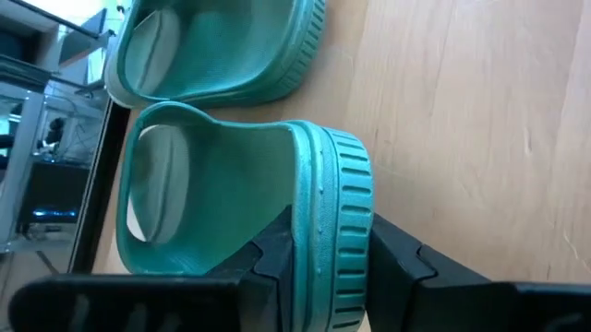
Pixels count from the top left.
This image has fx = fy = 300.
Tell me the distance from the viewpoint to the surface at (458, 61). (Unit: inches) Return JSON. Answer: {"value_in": 5.3}
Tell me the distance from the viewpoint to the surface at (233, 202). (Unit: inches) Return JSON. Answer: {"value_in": 6.0}
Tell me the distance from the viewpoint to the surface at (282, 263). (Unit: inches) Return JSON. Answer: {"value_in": 2.5}
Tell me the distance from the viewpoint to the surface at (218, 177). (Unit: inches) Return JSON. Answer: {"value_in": 6.3}
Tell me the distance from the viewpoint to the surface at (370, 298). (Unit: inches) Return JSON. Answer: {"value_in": 3.4}
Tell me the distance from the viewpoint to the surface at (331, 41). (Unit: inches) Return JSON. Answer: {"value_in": 7.1}
